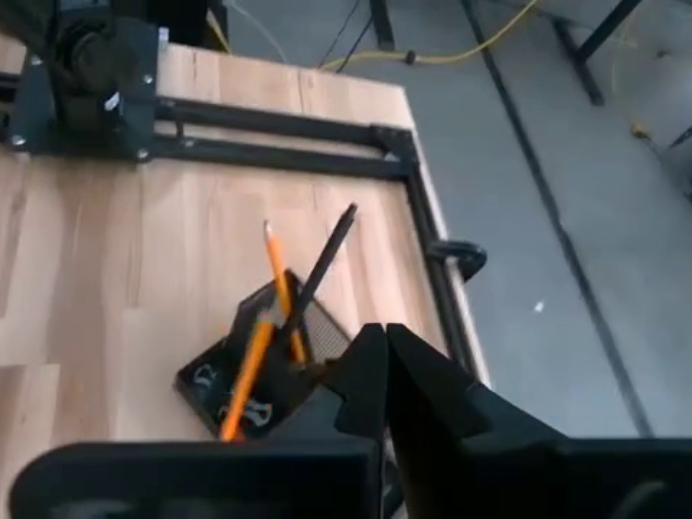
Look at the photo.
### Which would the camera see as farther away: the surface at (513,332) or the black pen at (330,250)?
the surface at (513,332)

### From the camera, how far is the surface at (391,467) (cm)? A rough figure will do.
41 centimetres

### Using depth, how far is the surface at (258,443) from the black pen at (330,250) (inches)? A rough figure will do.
14 inches

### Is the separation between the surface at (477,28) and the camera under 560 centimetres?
yes

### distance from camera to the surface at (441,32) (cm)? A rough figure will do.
238 centimetres

